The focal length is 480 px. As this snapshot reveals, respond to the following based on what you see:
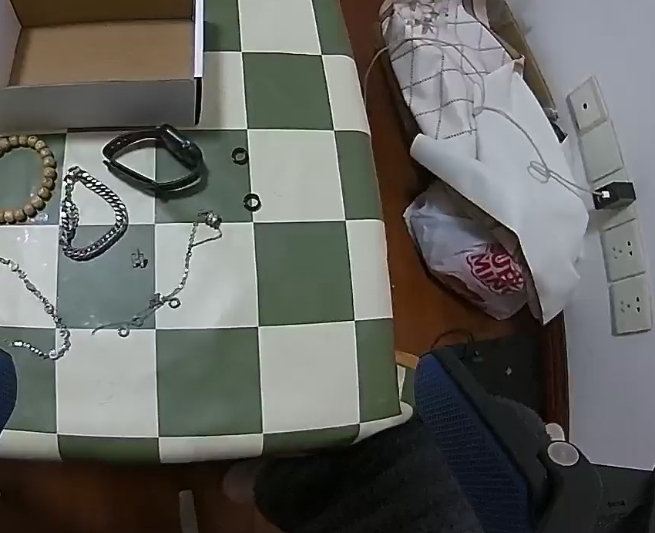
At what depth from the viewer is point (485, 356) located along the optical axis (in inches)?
34.82

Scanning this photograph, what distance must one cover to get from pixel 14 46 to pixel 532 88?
89.6cm

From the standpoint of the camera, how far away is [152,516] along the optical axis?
0.68m

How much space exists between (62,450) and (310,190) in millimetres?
285

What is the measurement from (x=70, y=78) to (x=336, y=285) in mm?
291

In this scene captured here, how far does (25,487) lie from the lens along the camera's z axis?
62.2 cm

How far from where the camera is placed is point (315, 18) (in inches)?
16.81

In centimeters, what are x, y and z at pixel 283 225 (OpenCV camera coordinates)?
(-3.5, -3.2, 37.6)

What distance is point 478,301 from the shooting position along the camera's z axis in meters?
0.85

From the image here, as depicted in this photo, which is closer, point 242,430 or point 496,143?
point 242,430

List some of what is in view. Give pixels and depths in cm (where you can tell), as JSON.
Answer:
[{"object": "thick silver chain bracelet", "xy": [94, 216]}, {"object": "open white cardboard box", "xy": [96, 50], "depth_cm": 35.6}, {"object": "thin silver chain", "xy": [30, 286]}, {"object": "black watch band", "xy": [156, 162]}, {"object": "checkered table", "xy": [297, 231], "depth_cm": 37.8}, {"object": "wooden bead bracelet", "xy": [13, 179]}]

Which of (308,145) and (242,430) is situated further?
(308,145)

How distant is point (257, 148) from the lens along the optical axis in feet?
1.25

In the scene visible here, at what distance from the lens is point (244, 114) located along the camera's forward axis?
385 millimetres

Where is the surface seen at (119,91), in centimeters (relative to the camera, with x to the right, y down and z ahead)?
(-14.6, -12.5, 29.9)

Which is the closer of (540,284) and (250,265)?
(250,265)

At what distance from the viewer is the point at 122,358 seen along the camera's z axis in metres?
0.32
